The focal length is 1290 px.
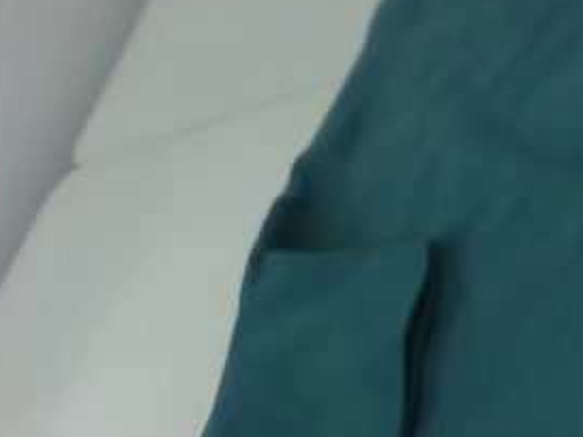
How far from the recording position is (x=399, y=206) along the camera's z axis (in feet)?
1.72

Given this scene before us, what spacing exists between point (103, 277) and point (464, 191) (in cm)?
30.8

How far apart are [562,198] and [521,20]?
0.366ft

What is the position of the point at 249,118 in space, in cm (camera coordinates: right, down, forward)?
(-2.3, -5.4, 70.3)

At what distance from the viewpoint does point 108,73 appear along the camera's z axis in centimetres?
98.3

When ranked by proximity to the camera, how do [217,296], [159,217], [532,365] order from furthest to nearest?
[159,217], [217,296], [532,365]

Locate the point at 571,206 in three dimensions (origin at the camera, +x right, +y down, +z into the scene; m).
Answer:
(0.095, -0.004, 0.440)

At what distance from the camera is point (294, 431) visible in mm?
487

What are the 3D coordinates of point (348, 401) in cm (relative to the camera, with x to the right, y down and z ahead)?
(2.1, 6.7, 47.0)

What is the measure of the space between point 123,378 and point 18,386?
0.13 meters

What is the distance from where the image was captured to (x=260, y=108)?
0.70 metres

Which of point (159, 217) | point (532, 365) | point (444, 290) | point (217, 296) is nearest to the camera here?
point (532, 365)

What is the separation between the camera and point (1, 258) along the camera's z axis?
3.058 feet

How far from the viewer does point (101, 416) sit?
2.141ft

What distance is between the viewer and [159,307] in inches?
26.30

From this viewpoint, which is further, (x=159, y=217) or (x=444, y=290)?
(x=159, y=217)

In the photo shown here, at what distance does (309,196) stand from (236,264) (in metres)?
0.07

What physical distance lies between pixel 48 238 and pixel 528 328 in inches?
19.50

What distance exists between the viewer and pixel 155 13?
0.93 m

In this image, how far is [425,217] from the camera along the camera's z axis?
507mm

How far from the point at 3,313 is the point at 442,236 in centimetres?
43.9

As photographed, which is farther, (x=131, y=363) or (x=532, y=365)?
(x=131, y=363)

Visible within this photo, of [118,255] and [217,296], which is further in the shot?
[118,255]
